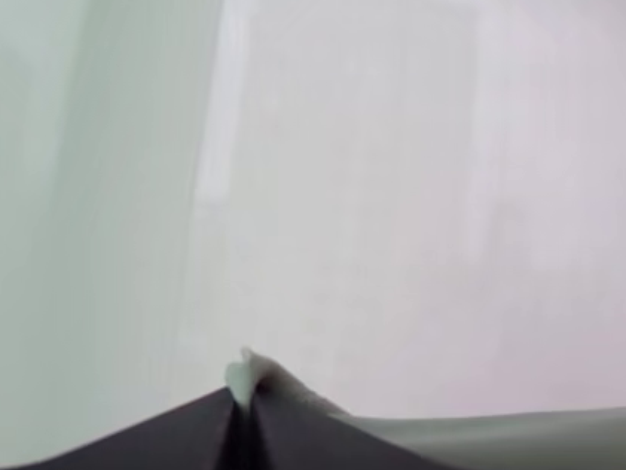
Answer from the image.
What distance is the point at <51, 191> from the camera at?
About 39.0 cm
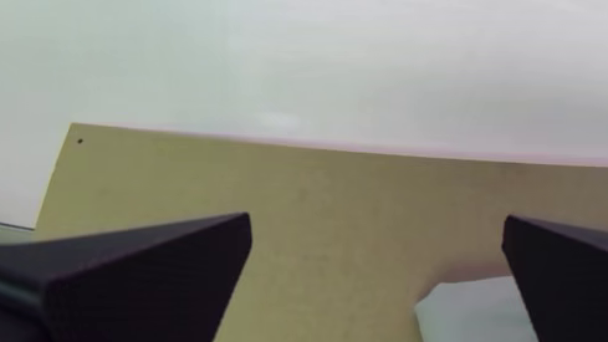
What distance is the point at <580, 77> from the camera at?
About 45.4 cm
